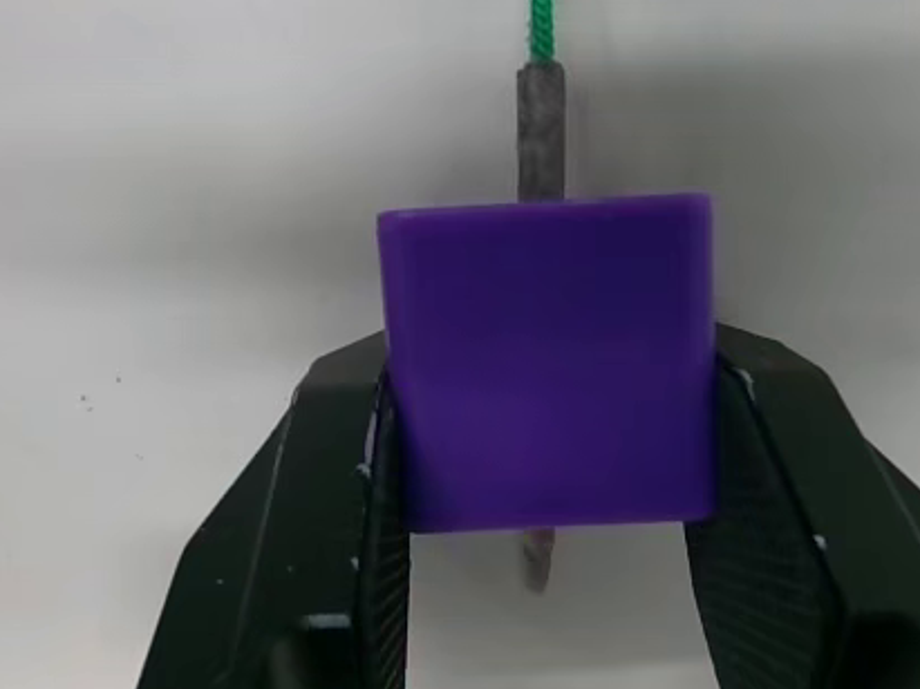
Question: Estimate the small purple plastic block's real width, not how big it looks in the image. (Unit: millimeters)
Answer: 29

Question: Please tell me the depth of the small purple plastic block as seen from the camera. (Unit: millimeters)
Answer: 76

